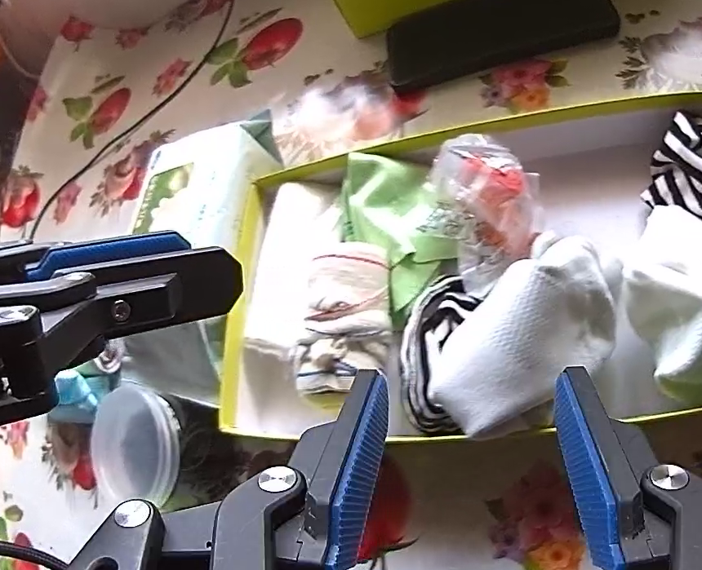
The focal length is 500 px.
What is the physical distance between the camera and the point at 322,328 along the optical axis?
0.751ft

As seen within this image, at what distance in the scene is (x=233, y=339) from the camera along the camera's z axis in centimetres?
27.4

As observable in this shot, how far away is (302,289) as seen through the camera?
273mm

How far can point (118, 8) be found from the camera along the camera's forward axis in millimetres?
554

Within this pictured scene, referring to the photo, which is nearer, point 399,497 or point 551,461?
point 551,461

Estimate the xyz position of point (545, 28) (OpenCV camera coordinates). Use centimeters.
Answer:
(12.1, -16.9, 28.0)

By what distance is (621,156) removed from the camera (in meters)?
0.23

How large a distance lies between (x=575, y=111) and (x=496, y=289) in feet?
0.36

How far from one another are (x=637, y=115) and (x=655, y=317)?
0.370ft

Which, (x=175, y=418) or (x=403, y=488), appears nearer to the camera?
(x=403, y=488)

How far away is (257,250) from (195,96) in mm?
241

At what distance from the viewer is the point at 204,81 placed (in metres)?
0.46

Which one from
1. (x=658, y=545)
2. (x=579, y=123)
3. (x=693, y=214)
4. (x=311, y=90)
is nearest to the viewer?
(x=658, y=545)

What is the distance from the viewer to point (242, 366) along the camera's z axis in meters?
0.27

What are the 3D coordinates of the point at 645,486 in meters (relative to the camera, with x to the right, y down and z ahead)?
(0.048, 0.036, 0.070)

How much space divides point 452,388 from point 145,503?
0.13 metres

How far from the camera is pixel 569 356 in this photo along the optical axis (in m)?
0.18

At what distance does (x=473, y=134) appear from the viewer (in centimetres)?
24.4

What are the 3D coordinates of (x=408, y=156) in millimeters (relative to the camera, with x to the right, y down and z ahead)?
(30, -71, 269)

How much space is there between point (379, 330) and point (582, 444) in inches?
5.89

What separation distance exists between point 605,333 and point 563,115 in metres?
0.12

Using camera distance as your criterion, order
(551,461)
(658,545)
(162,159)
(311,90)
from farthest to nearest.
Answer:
(311,90) > (162,159) > (551,461) > (658,545)

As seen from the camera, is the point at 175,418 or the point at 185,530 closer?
the point at 185,530
